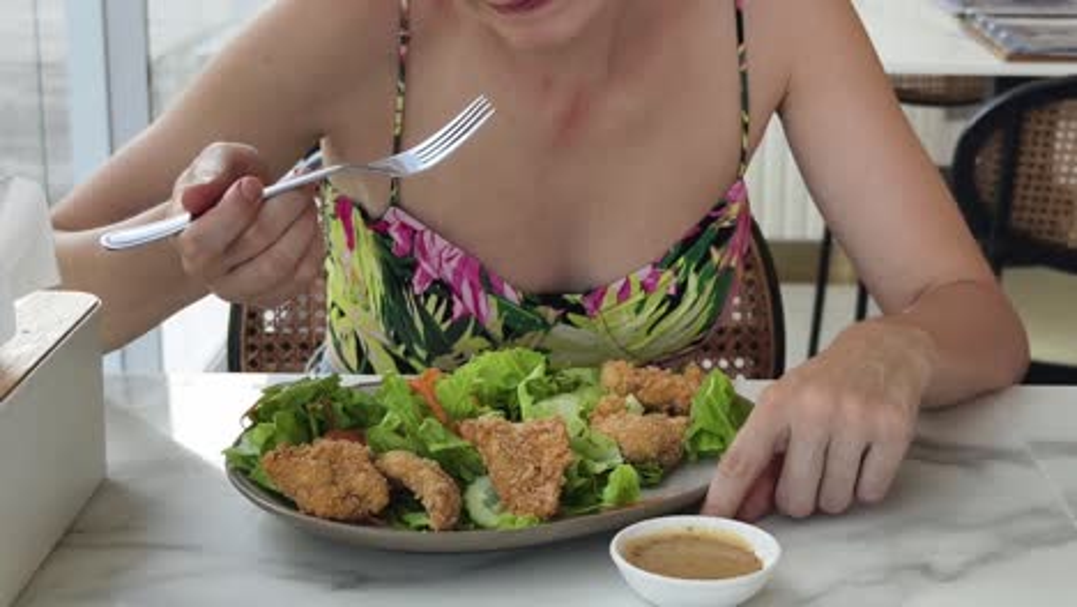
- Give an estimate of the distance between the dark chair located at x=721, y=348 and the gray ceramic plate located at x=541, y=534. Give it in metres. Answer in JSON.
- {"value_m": 0.57}
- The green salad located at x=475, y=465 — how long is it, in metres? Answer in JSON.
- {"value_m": 0.27}
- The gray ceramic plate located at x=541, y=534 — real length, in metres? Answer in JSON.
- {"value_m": 0.23}
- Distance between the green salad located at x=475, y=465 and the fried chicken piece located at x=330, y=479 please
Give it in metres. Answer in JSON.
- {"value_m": 0.08}
